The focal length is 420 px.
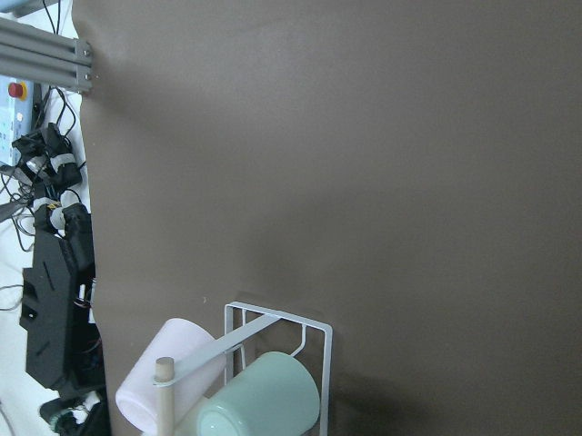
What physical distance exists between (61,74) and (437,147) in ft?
1.632

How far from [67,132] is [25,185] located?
13.2cm

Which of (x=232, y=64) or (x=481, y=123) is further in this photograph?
(x=232, y=64)

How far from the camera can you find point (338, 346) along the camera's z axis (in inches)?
17.24

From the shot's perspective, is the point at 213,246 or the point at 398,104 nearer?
the point at 398,104

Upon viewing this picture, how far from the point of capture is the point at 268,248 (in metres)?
0.473

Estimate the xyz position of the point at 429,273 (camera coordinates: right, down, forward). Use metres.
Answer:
(0.125, 0.048, 0.383)

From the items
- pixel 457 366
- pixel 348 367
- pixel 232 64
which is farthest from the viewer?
pixel 232 64

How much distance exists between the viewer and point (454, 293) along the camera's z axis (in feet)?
1.227

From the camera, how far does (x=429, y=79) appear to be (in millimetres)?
369

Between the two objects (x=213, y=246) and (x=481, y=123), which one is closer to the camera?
(x=481, y=123)

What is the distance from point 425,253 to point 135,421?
0.300 m

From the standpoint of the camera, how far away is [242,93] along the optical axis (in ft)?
1.550

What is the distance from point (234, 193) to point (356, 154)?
0.514 feet

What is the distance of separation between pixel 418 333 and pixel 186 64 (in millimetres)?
400

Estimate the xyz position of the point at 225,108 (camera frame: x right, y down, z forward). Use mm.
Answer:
(-76, -129, 487)

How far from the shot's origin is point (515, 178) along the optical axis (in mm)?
341

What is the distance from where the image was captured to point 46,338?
0.676 meters

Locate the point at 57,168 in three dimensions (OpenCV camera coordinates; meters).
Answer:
(-0.436, -0.097, 0.788)

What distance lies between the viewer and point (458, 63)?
356 mm

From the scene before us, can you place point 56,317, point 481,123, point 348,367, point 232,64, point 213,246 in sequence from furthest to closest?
point 56,317 → point 213,246 → point 232,64 → point 348,367 → point 481,123

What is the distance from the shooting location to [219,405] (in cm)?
31.6

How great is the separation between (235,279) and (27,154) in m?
0.561
